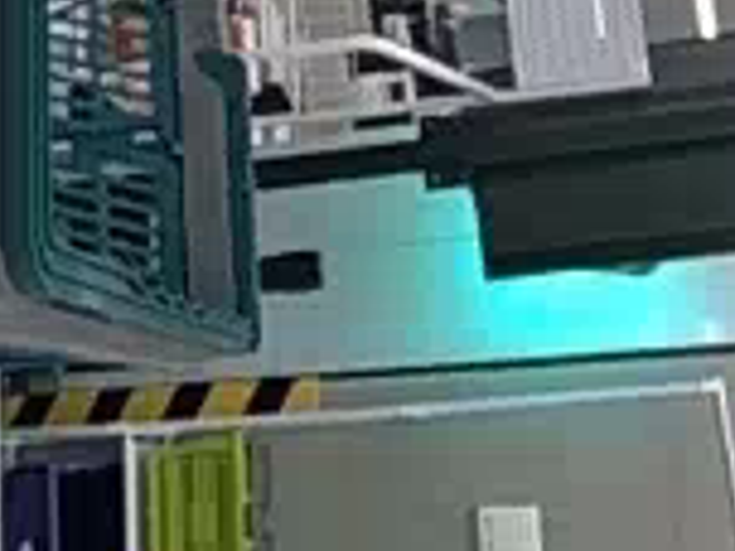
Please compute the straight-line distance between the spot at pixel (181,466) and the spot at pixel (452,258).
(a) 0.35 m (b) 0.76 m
(b)

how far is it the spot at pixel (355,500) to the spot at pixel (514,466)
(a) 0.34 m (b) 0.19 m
(a)

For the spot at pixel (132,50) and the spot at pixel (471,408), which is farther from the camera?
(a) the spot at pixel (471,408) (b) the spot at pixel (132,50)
(a)

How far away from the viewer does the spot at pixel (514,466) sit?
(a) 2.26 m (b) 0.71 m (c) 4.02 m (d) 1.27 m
(a)

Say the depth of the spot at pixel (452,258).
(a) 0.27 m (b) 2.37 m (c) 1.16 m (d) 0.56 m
(b)

